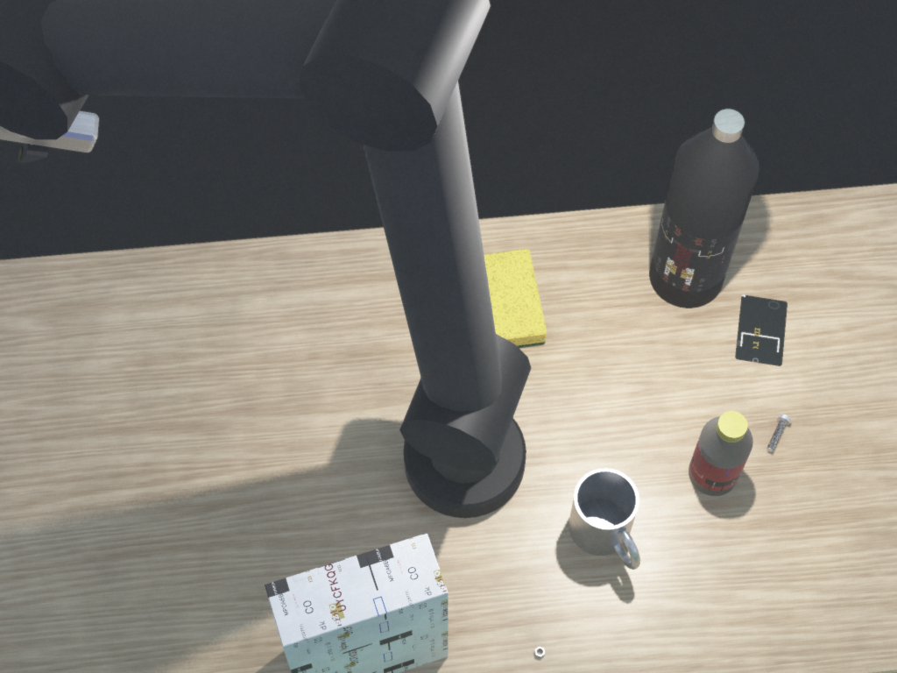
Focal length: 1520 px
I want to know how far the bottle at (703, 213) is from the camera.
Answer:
The bottle at (703, 213) sits 1.60 m from the camera.
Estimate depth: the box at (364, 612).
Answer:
The picture puts the box at (364, 612) at a depth of 1.39 m.
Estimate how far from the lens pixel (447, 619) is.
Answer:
Seen from the camera, pixel (447, 619) lies at a depth of 1.47 m.
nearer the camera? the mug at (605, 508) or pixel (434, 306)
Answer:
Comparing the mug at (605, 508) and pixel (434, 306), the smaller distance from the camera belongs to pixel (434, 306).
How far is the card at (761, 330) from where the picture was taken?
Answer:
Judging by eye, the card at (761, 330) is 1.77 m from the camera.
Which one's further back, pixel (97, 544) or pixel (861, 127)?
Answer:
Of pixel (97, 544) and pixel (861, 127), the one farther from the camera is pixel (861, 127).
